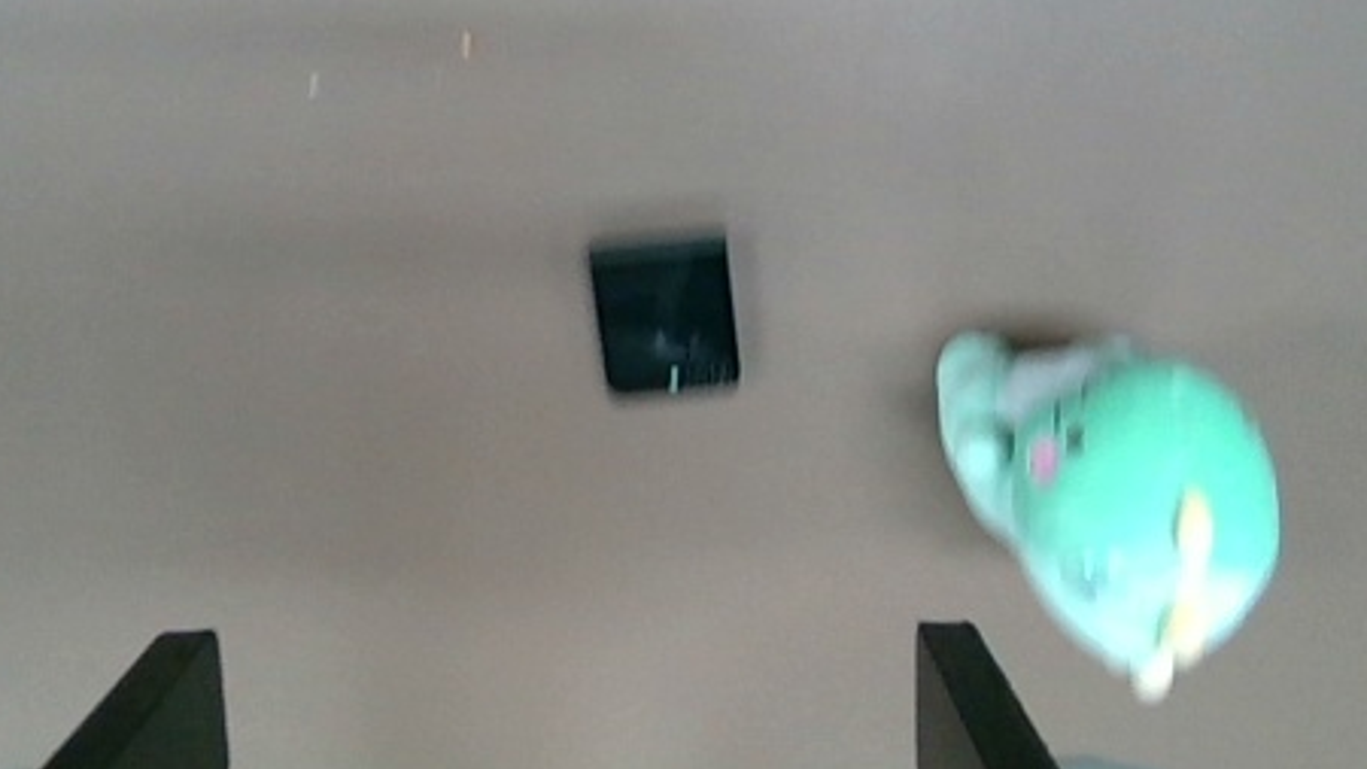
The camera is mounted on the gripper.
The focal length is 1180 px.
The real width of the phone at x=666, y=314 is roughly 0.071 meters.
